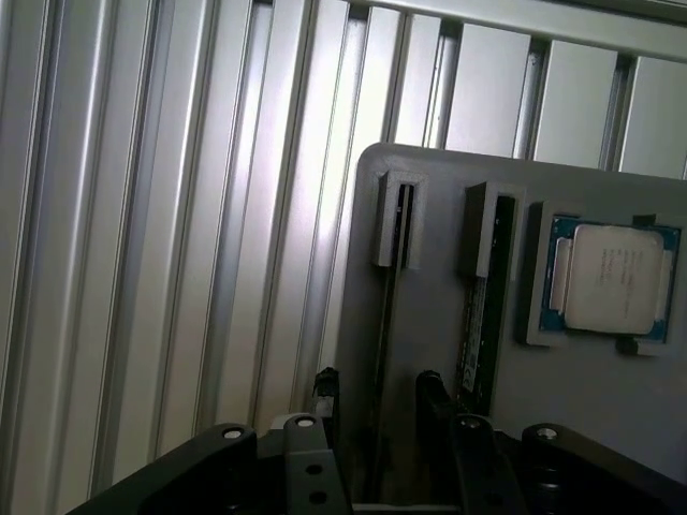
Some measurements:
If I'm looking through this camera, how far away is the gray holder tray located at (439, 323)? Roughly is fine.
17 cm
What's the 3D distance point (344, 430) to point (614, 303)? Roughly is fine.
12 cm
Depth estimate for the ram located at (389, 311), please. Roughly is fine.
16 cm
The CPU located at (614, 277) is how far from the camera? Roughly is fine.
16 cm
